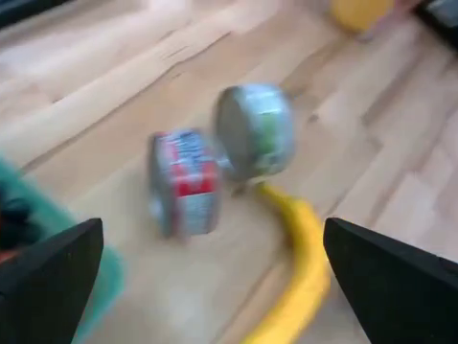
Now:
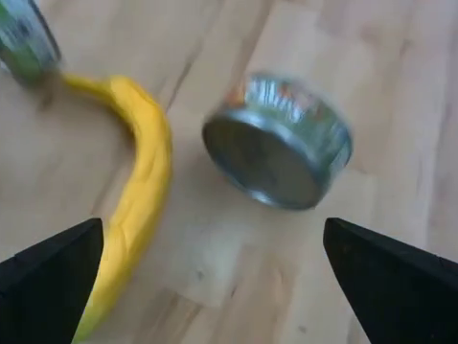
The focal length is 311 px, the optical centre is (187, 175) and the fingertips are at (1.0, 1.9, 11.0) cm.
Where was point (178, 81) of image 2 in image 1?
[329, 211]
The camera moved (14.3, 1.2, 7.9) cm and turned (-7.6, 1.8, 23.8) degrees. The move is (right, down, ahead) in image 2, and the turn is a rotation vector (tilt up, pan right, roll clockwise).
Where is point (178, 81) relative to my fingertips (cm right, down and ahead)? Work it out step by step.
Match in image 1: (329, 211)
Lens distortion: small
Without the rotation = (329, 211) rotated by (7.6, -1.8, -23.8) degrees = (312, 113)
Shift in x = 312 - 178 = 134 px
Pixels from centre = 312 - 187 = 125 px
Depth = (focal length × move right - pixels from centre × move ahead) / shift = (311 × 14.3 - 125 × 7.9) / 134 = (4447.3 - 987.5) / 134 = 3459.8 / 134 = 25.8 cm
Right of the camera = (x - centre x) × depth / focal length = (178 - 187) × 25.8 / 311 = -0.7 cm
Down from the camera = (y - centre y) × depth / focal length = (81 - 175) × 25.8 / 311 = -7.8 cm
From the fingertips = (right, down, depth) - fingertips = (-0.7, -7.8, 25.8) - (1.0, 1.9, 11.0) = (-1.7, -9.7, 14.8) cm
Would the fingertips close on that exact spot? no
